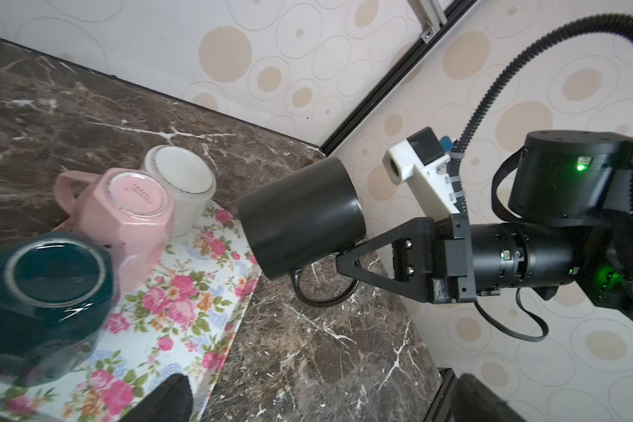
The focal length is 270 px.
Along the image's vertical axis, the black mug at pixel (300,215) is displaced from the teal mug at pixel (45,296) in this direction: up.
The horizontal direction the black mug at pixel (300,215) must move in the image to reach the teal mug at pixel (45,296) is left.
